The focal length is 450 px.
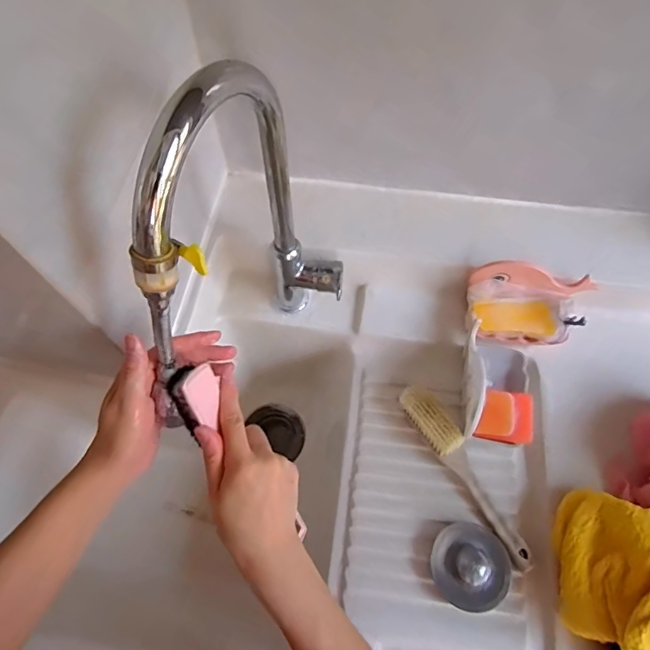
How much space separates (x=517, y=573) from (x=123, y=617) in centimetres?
52.2

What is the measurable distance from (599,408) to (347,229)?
41.1cm

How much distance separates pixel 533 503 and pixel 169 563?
1.695 feet

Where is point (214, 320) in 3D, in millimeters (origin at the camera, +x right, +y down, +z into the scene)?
(-154, -6, 633)

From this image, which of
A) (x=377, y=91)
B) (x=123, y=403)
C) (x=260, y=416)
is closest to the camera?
(x=123, y=403)

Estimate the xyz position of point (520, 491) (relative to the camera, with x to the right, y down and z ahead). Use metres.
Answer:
(0.230, 0.196, 0.534)

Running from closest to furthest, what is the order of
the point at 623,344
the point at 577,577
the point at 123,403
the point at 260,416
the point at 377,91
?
the point at 123,403 < the point at 577,577 < the point at 377,91 < the point at 623,344 < the point at 260,416

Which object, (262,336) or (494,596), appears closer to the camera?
(494,596)

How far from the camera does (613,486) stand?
526 millimetres

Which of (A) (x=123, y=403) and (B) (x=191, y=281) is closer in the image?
(A) (x=123, y=403)

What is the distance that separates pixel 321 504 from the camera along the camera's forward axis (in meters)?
0.721

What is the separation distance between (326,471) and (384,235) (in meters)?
0.384

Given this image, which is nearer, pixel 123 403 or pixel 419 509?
pixel 123 403

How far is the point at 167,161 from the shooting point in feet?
0.925

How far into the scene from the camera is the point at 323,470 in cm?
73.8

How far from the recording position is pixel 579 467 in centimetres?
56.4

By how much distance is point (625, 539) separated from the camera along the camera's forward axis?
448mm

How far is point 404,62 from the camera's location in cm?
52.5

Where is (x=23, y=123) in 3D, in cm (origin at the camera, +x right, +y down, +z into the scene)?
(-19.8, -13.2, 29.8)

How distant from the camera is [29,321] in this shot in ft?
1.999

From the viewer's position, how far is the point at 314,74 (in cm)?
53.6

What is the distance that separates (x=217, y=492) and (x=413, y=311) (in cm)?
35.5

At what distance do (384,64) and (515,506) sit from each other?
0.536 metres
